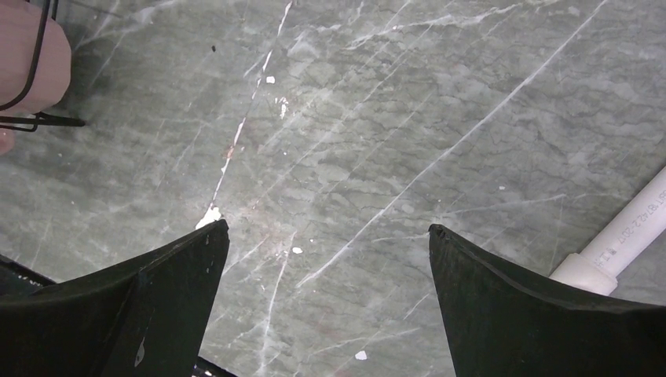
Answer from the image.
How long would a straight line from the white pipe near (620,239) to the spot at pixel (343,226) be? 7.7 inches.
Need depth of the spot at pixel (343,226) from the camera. 11.1 inches.
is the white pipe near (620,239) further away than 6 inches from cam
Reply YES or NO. YES.
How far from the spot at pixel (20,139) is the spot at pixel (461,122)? 15.4 inches.
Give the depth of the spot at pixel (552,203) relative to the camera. 10.2 inches.
